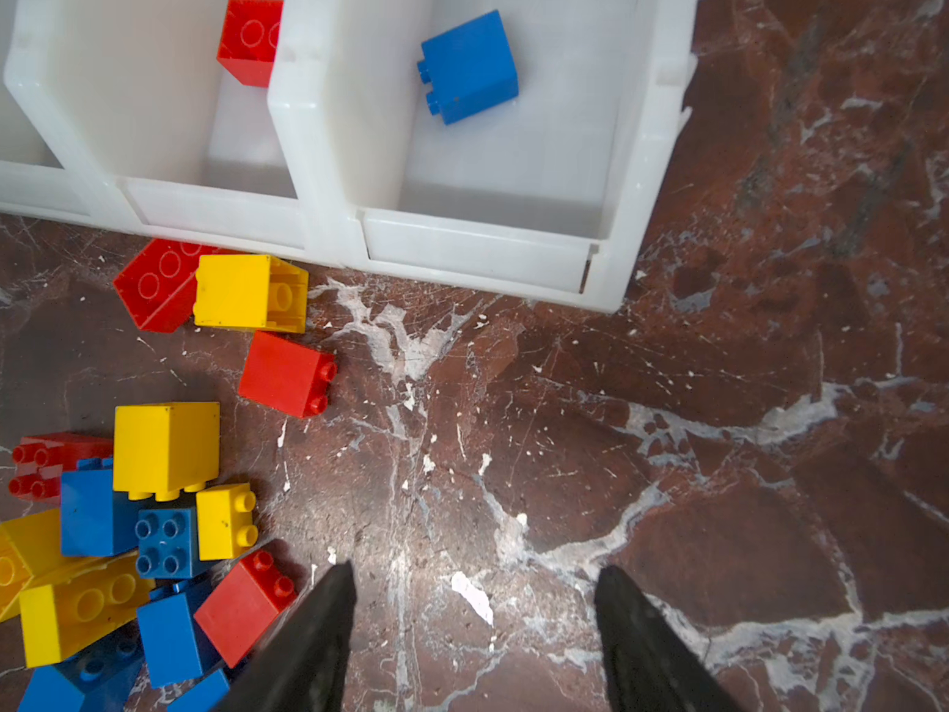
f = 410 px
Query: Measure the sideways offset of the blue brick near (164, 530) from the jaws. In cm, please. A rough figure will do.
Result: Left by 15 cm
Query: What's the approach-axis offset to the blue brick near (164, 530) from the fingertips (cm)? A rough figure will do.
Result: 8 cm
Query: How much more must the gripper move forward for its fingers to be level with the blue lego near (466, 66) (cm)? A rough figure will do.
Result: 16 cm
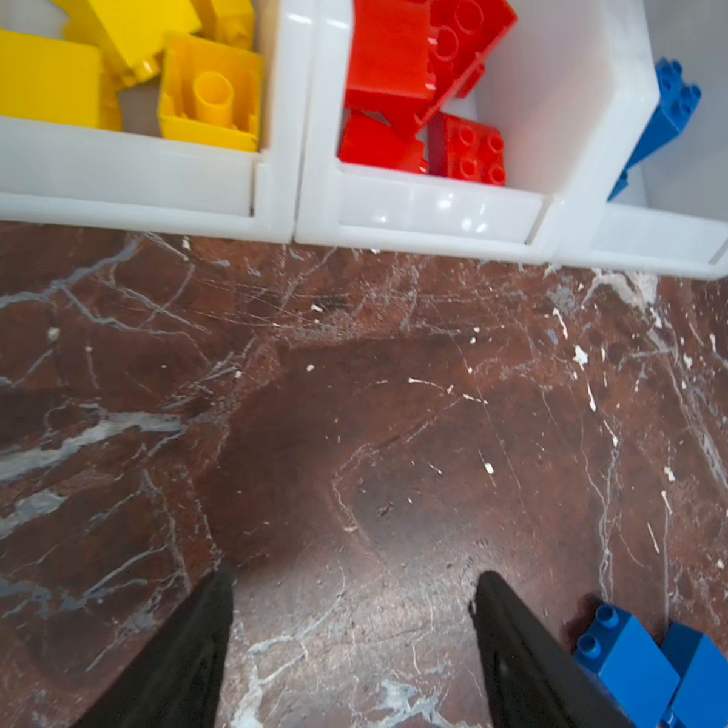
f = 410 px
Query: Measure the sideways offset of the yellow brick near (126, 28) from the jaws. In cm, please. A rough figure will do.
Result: Left by 7 cm
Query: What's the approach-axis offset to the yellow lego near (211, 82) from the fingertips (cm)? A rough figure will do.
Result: 11 cm
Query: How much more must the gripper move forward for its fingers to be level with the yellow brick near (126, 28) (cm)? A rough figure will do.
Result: 10 cm
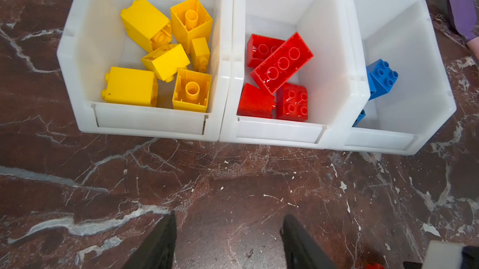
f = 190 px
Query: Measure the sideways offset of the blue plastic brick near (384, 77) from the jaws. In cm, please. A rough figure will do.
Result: Right by 20 cm
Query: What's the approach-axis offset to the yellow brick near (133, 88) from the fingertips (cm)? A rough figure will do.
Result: 11 cm
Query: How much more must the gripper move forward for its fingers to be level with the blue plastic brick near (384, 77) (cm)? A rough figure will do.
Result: 17 cm
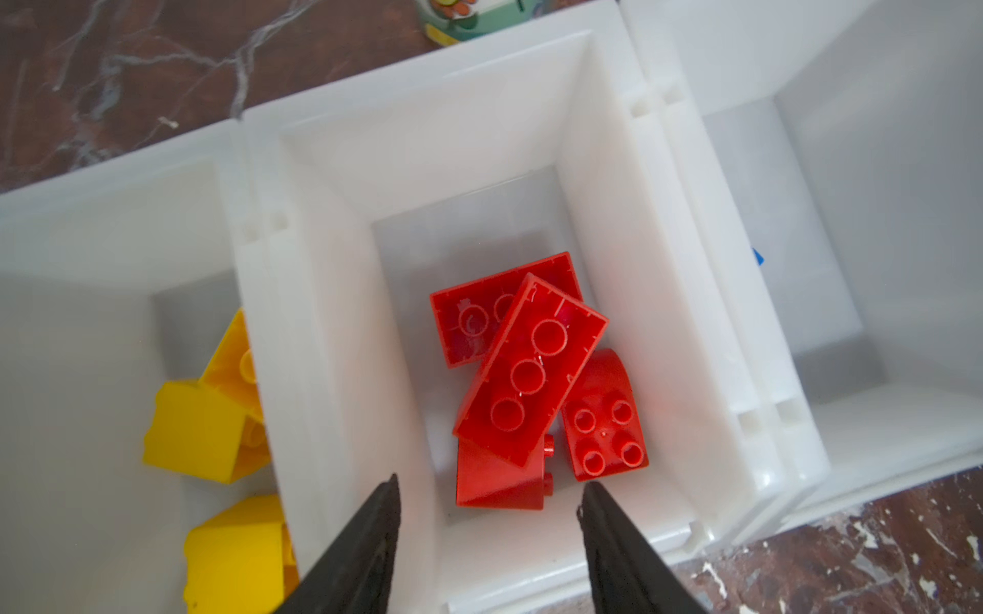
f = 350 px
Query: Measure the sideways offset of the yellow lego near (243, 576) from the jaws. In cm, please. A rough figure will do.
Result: Left by 10 cm
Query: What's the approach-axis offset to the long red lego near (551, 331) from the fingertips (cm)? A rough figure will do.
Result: 5 cm
